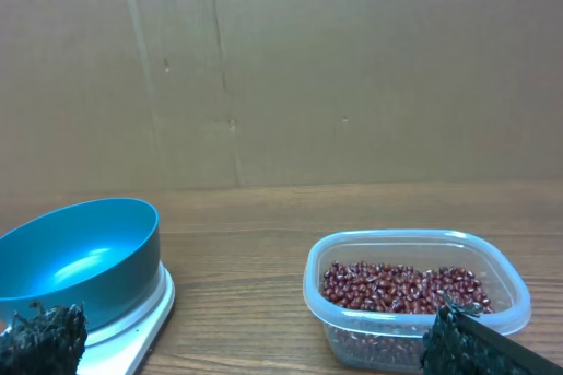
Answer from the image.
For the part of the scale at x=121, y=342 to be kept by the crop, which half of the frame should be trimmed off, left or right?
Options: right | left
right
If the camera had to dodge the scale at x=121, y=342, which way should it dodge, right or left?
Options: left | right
right
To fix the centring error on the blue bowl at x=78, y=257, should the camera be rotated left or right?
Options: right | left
left
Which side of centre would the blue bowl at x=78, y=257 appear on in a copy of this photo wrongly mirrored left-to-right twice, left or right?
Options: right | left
left
